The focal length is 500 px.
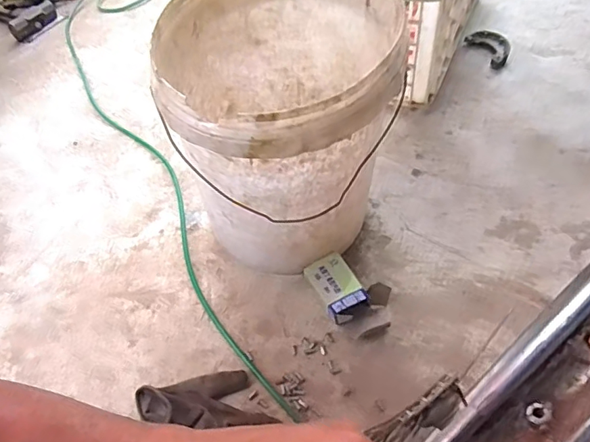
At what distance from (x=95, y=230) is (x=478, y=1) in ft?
3.15

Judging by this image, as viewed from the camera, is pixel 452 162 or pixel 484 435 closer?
pixel 484 435

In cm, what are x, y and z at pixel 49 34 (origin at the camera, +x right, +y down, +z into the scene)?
(-70.9, -53.5, 137.5)

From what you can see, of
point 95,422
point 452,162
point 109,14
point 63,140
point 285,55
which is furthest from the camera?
point 109,14

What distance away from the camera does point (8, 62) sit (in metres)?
1.31

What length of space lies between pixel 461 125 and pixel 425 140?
0.07 meters

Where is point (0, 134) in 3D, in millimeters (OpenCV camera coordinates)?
(-680, -199, 1071)

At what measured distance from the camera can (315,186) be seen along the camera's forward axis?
626mm

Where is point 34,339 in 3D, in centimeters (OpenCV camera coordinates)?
(-42.2, 19.3, 74.1)

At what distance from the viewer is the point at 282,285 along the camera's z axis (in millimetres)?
798

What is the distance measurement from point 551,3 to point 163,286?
3.293 feet

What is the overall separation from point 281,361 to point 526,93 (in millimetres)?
690

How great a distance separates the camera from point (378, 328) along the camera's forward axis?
0.75 m

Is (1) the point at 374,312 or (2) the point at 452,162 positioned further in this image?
(2) the point at 452,162

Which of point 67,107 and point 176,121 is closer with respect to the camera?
point 176,121

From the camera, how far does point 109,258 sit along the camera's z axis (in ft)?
2.75

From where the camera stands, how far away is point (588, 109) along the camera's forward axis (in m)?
0.98

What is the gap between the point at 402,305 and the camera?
0.77 metres

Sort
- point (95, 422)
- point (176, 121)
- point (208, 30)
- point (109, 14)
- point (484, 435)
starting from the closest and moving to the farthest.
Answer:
1. point (484, 435)
2. point (95, 422)
3. point (176, 121)
4. point (208, 30)
5. point (109, 14)

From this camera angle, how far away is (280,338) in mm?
745

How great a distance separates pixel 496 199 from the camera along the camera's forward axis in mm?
888

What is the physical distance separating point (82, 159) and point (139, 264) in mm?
325

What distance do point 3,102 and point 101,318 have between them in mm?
727
